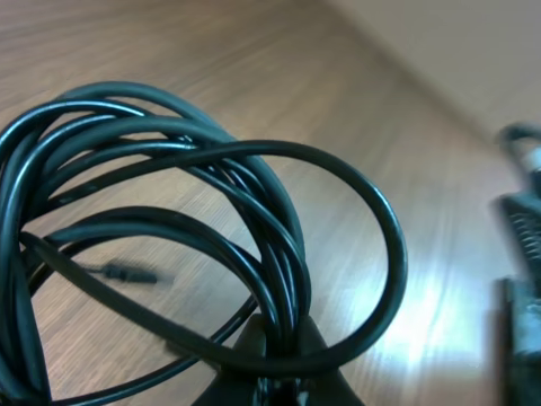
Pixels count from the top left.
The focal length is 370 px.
Operator: what is distance of the spot at (x=205, y=78) to the camera
A: 44.5 cm
B: 26.2 cm
Robot: A: 44.5 cm
Operator: Is the distance from the camera to the spot at (x=425, y=51) greater than the distance to the spot at (x=363, y=246)?
A: Yes
B: No
Robot: A: Yes
Operator: Given the spot at (x=192, y=387) and the spot at (x=434, y=287), return the one closer to the camera.
A: the spot at (x=192, y=387)
B: the spot at (x=434, y=287)
Robot: A: the spot at (x=192, y=387)
Operator: Are the camera and the spot at (x=185, y=305) separated by more than 13 cm?
A: Yes
B: No
Robot: A: Yes
Operator: distance camera the spot at (x=196, y=275)
A: 8.6 cm
B: 59.6 cm
C: 16.4 cm
D: 31.3 cm
Robot: D: 31.3 cm
Operator: what's the real distance the spot at (x=363, y=246) to the spot at (x=196, y=275)
A: 20.1 cm
B: 37.8 cm
C: 10.7 cm
D: 5.7 cm
Robot: A: 20.1 cm
